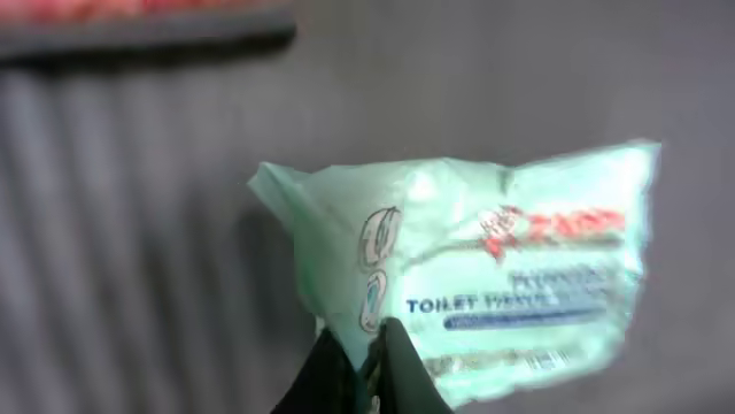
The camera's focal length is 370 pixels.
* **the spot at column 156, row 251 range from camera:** 9.8 centimetres.
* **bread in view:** No.
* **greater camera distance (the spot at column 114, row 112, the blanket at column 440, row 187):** Not visible.
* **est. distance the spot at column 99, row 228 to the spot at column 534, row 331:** 13.5 centimetres.
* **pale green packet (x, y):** column 482, row 276
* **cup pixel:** Not in view.
